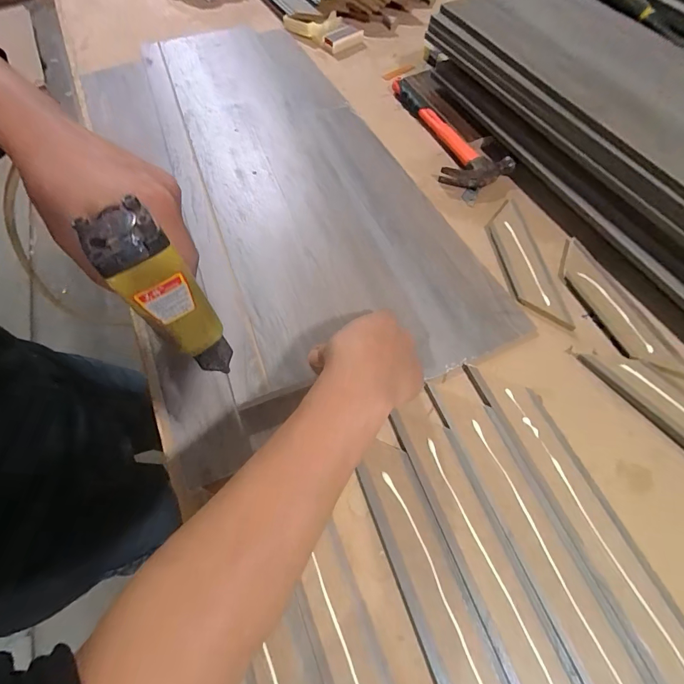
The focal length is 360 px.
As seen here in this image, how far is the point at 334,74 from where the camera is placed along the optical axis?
0.616m

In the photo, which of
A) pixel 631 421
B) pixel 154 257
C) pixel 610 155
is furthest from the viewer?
pixel 610 155

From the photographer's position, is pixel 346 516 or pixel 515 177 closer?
pixel 346 516

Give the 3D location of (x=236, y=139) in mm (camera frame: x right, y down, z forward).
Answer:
(-145, -278, 489)

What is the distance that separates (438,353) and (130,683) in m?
0.310

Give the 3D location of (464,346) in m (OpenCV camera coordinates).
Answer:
(0.126, 0.005, 0.366)

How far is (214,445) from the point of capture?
12.65 inches

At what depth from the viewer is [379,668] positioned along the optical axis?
0.247 m

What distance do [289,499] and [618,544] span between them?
10.75 inches

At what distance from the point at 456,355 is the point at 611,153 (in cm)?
27.4

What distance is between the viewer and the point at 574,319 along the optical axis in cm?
38.3

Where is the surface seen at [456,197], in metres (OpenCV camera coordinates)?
(0.152, -0.191, 0.472)

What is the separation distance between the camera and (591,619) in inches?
10.05

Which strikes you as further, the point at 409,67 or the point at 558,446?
the point at 409,67

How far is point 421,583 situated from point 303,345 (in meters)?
0.217

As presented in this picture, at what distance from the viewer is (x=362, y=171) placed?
19.61 inches

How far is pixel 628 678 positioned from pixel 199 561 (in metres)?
0.298

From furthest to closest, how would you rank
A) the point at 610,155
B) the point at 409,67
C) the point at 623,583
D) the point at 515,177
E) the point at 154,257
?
the point at 409,67 → the point at 515,177 → the point at 610,155 → the point at 623,583 → the point at 154,257

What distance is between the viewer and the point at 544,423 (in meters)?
0.325

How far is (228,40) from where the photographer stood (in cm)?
63.0

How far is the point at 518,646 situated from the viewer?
24.8 centimetres

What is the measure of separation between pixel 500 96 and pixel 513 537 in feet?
1.699

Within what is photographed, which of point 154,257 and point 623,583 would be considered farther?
point 623,583
